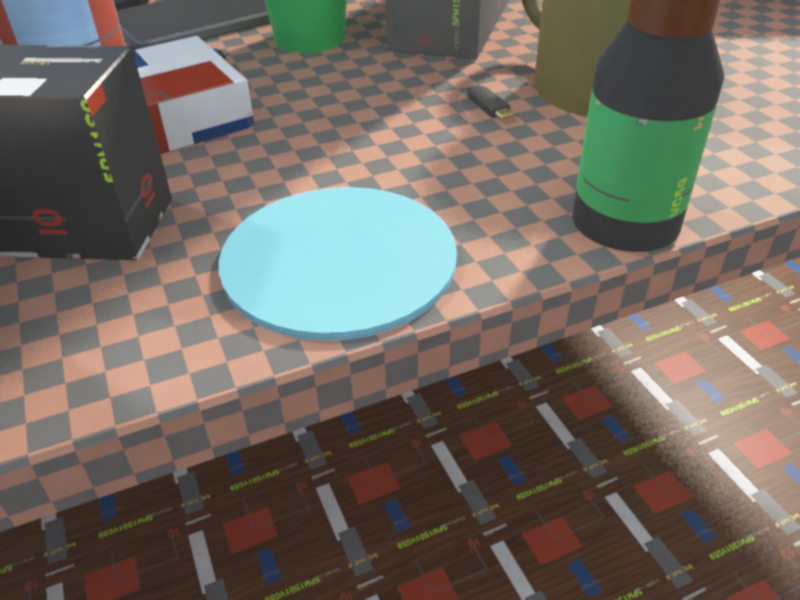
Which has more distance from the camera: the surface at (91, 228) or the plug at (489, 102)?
the plug at (489, 102)
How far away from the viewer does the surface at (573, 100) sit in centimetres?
39.3cm
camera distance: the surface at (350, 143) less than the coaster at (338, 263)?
no
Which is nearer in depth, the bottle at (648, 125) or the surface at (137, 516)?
the bottle at (648, 125)
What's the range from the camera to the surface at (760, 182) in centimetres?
34.1cm
